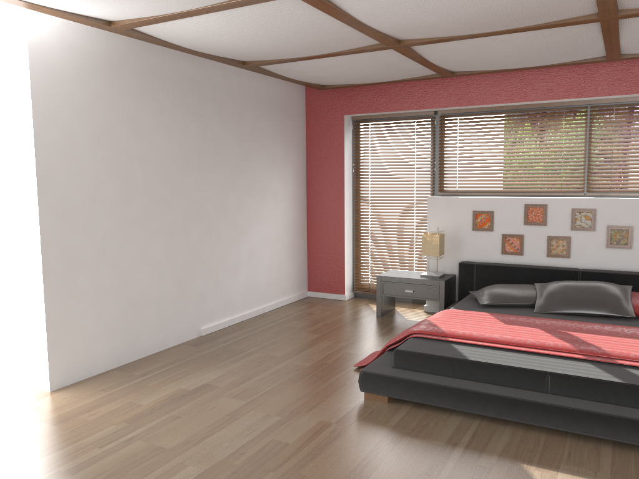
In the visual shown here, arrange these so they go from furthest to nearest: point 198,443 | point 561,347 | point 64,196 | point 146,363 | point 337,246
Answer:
point 337,246, point 146,363, point 64,196, point 561,347, point 198,443

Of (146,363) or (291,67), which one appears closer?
(146,363)

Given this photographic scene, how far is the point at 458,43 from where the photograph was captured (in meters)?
4.03

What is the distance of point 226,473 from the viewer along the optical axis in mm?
2644

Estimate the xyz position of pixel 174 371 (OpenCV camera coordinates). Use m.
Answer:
(-1.06, 0.97, 4.06)

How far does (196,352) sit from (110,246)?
3.65 ft

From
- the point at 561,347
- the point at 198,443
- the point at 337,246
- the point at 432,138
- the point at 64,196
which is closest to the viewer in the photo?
the point at 198,443

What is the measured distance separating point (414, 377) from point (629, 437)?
3.80ft

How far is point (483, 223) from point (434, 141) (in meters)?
1.07

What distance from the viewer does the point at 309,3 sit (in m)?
3.07

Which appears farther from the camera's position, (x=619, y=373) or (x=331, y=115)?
(x=331, y=115)

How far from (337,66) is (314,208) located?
6.93 ft

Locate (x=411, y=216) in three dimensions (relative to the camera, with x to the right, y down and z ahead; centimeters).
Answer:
(101, -25, 608)

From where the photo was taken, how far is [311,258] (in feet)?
21.5

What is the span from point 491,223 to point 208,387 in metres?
3.15

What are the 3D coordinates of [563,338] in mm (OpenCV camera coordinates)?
(1567, 636, 3558)

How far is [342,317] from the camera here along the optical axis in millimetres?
5585

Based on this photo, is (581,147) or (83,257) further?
(581,147)

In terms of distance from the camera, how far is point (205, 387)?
3.74 m

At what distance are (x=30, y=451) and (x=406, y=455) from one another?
6.37 feet

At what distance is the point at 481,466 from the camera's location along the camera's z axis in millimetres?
2685

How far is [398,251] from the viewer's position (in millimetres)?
6190

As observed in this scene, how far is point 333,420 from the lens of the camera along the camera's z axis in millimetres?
3206
